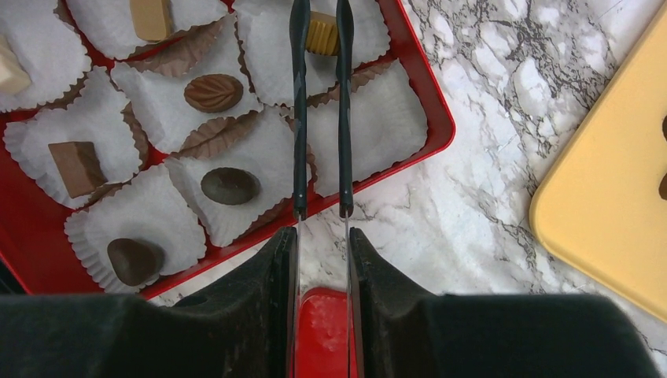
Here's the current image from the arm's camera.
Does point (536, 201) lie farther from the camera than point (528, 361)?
Yes
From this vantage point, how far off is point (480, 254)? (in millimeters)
Approximately 252 millimetres
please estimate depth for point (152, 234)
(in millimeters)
Approximately 239 millimetres
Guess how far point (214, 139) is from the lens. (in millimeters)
Approximately 224 millimetres
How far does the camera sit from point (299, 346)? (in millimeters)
Approximately 257 millimetres
